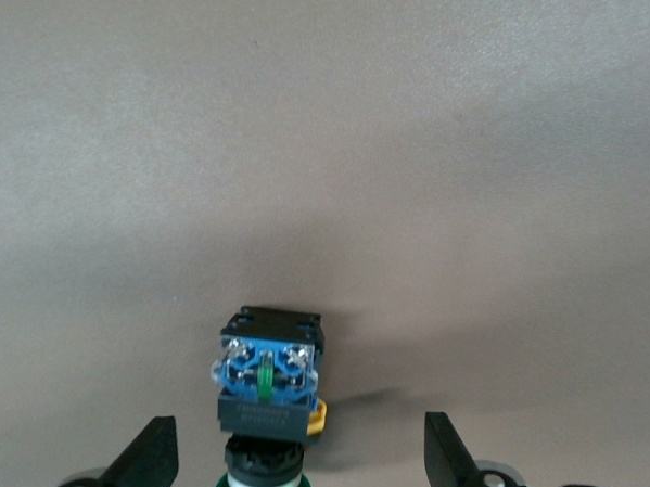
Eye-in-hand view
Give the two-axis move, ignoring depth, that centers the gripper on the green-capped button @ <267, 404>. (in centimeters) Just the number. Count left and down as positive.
[+1.0, -1.8]
